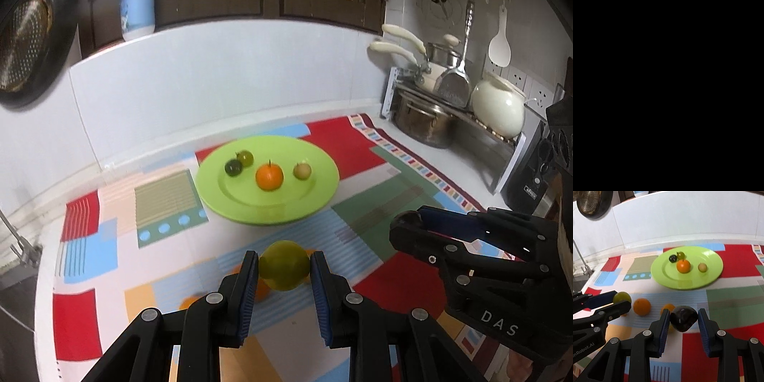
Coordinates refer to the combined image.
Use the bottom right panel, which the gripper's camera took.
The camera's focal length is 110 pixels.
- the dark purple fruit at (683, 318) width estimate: 3 centimetres
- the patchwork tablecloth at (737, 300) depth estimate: 24 centimetres
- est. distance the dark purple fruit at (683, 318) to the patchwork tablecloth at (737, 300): 18 centimetres
